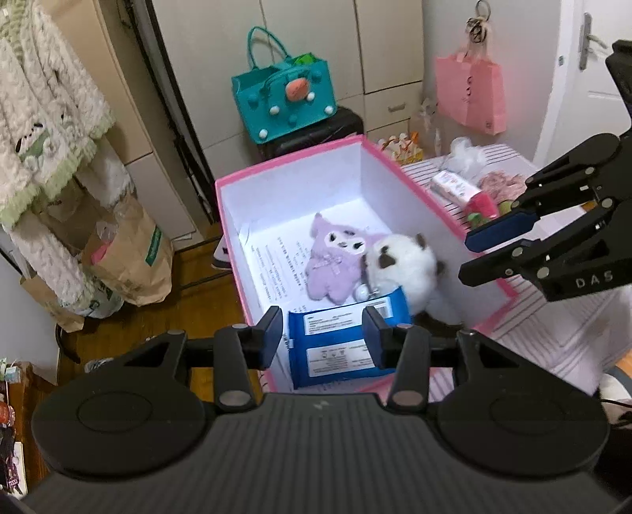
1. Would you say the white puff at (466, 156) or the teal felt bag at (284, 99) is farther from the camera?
Looks like the teal felt bag.
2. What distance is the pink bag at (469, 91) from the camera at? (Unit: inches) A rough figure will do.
It's about 35 inches away.
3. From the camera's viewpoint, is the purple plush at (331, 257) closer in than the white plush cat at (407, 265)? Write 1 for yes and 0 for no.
0
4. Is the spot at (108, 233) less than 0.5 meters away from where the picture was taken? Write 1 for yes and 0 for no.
0
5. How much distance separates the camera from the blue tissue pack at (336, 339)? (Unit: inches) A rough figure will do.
11 inches.
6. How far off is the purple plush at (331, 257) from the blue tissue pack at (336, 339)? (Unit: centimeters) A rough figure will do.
About 10 centimeters, straight-line.
